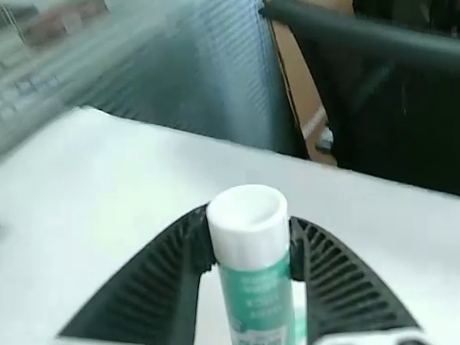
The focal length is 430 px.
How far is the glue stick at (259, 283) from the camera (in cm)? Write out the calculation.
Real size: about 2.1 cm
Edge pixels: (221, 286), (290, 281)
Size in pixels = sqrt((290 - 221)^2 + (286 - 281)^2) = 69 px
Depth = focal length * real size / size in pixels = 430 * 2.1 / 69 = 13.1 cm
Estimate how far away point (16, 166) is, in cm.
66.1
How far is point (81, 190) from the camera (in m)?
0.586
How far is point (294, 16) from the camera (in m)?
0.440
